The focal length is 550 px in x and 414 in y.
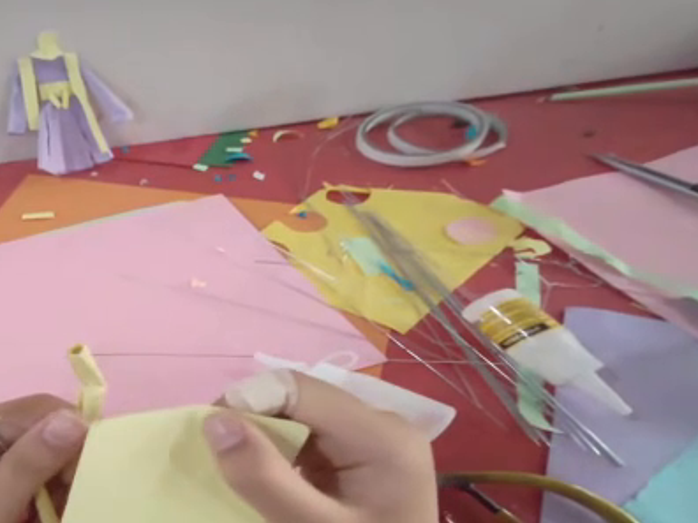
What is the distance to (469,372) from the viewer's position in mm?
352

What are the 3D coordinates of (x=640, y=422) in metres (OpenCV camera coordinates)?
(0.140, 0.112, 0.346)

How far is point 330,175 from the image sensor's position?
1.608 ft

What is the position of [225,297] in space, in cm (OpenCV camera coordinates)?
(-7.0, 2.4, 35.9)

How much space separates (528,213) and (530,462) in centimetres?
23.3

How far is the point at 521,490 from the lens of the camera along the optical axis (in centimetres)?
29.3

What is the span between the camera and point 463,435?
1.038 ft

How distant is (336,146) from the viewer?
0.52 m

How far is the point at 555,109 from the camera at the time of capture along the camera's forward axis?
1.994 ft

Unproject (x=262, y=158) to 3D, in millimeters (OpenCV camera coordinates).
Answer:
(-70, -108, 501)

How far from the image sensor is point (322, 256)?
0.41 metres

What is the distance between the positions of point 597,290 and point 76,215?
1.111ft

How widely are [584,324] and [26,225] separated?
0.36 metres

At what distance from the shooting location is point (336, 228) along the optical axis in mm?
437

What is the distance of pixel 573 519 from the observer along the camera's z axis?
29.0 centimetres

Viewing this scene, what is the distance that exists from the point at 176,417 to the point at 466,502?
0.17 metres
